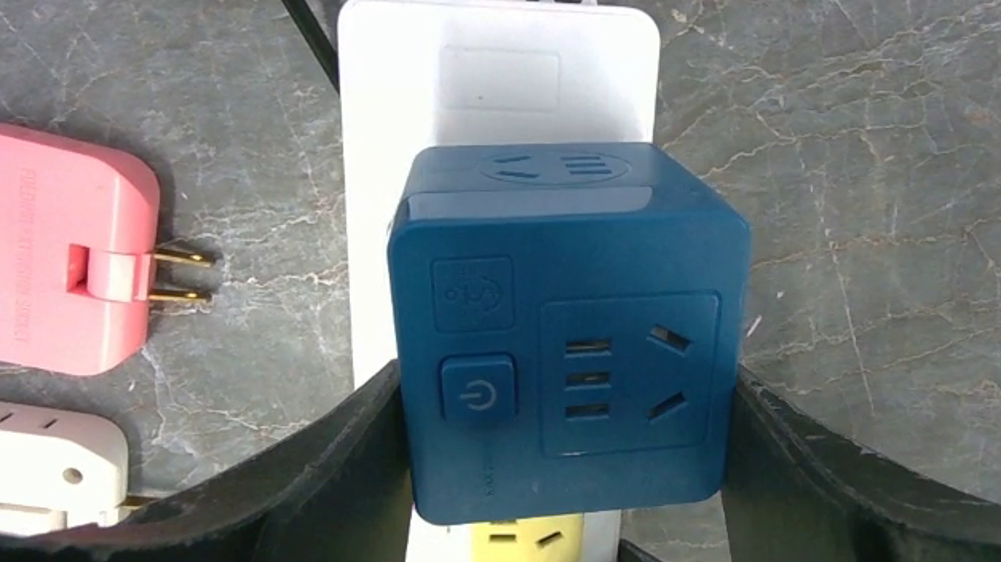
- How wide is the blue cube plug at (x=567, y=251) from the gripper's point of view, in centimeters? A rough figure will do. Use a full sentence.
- From the image, the width of the blue cube plug at (x=567, y=251) is estimated at 6 cm.
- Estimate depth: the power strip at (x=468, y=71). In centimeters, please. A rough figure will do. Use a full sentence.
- The power strip at (x=468, y=71) appears at a camera distance of 16 cm.
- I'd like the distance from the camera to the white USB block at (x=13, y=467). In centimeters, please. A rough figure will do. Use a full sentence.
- The camera sees the white USB block at (x=13, y=467) at a depth of 20 cm.
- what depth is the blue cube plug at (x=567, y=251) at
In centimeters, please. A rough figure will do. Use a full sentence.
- The z-distance from the camera to the blue cube plug at (x=567, y=251) is 11 cm.
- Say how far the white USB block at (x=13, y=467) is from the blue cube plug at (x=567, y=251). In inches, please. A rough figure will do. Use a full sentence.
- A string stretched from the white USB block at (x=13, y=467) to the blue cube plug at (x=567, y=251) would measure 8 in.
